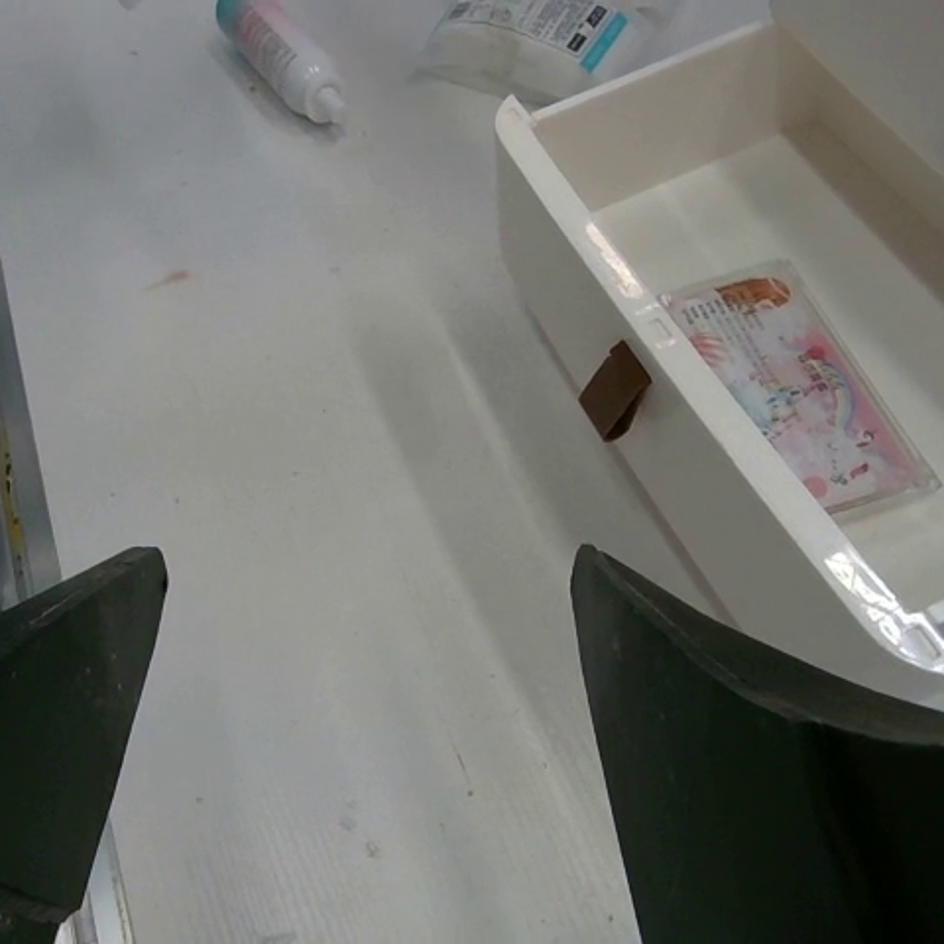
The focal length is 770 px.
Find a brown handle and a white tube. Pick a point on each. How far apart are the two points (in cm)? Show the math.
Brown handle: at (610, 394), depth ≈ 28.5 cm
White tube: at (292, 63), depth ≈ 52.1 cm
Difference across the image ≈ 29.5 cm
Depth difference = 52.1 - 28.5 = 23.6 cm
Total distance = √(difference across the image² + depth difference²) = √(29.5² + 23.6²) = 37.8 cm
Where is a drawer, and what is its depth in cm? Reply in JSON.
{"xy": [728, 158], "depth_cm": 37.4}
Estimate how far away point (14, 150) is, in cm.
57.0
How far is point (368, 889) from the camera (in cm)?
32.0
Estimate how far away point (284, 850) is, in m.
0.330
